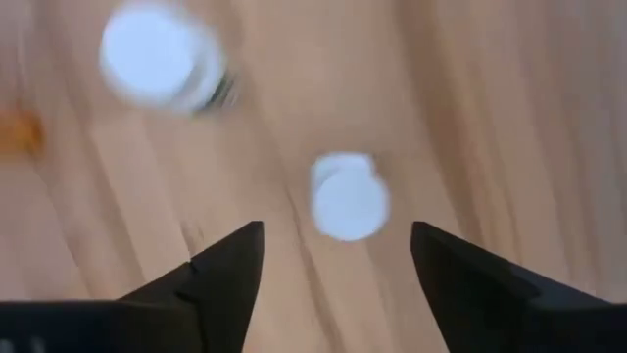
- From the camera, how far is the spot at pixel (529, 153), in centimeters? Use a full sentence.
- The range from the camera to the spot at pixel (529, 153) is 25.0 centimeters.
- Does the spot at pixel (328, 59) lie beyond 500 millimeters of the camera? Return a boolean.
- false
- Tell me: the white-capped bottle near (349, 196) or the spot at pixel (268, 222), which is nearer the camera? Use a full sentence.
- Checking the white-capped bottle near (349, 196) against the spot at pixel (268, 222), the one with less depth is the white-capped bottle near (349, 196).
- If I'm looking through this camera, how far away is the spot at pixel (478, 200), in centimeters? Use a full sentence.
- Seen from the camera, the spot at pixel (478, 200) lies at a depth of 25.5 centimeters.
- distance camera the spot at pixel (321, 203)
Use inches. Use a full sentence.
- The range from the camera to the spot at pixel (321, 203) is 6.6 inches.
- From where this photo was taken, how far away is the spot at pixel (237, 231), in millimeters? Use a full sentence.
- The estimated depth of the spot at pixel (237, 231) from the camera is 95 millimeters.
